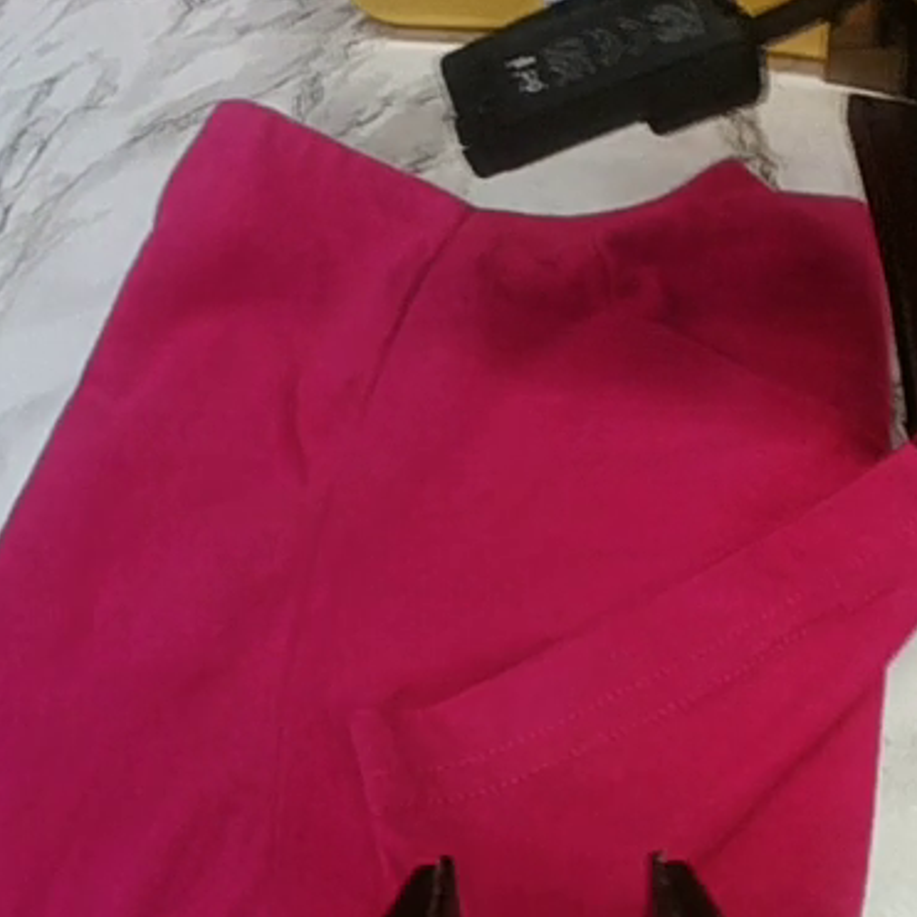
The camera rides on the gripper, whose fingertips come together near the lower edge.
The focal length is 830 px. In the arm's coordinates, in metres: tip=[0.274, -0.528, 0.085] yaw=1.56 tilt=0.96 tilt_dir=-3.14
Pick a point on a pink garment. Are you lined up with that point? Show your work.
Pink garment: pixel (505, 542)
Going straight down, the gripper lands at: (564, 904)
Offset right in the image ≈ -0.011 m
Offset up in the image ≈ 0.077 m
Image right, in the arm's axes = (cos(yaw), sin(yaw)) = (cos(1.56), sin(1.56)) = (0.011, 1.000)
Image up, in the arm's axes = (-sin(yaw), cos(yaw)) = (-1.000, 0.011)
Move = offset right · image right + offset up · image up = -0.011 · (0.011, 1.000) + 0.077 · (-1.000, 0.011) = (-0.077, -0.010) m
New position = tip + move = (0.274, -0.528) + (-0.077, -0.010) = (0.197, -0.538) m
Length of the move = √((-0.077)² + (-0.010)²) = 0.078 m
Lined up (within 0.02 m)? 0.078 ≥ 0.02, so no
